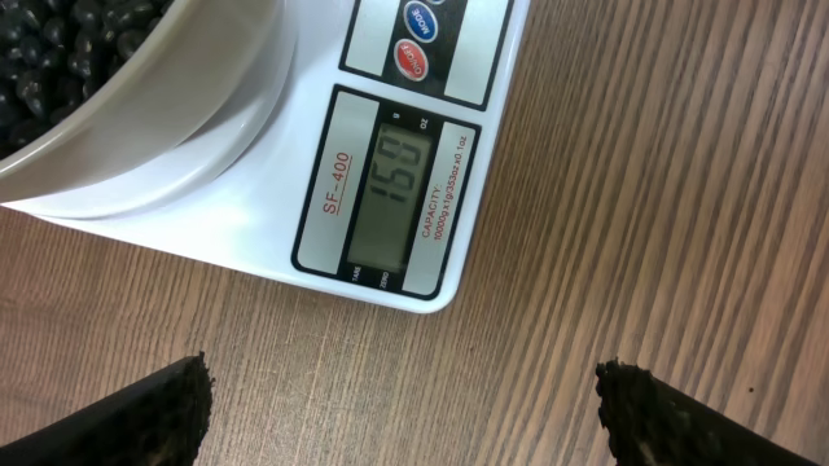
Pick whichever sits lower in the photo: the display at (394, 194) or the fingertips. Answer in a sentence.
The fingertips are lower in the photo.
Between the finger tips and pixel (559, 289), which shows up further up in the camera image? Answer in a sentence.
Pixel (559, 289) is further up in the camera image.
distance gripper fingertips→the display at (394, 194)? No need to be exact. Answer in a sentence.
The gap between the jaw tips and the display at (394, 194) is about 76 mm.
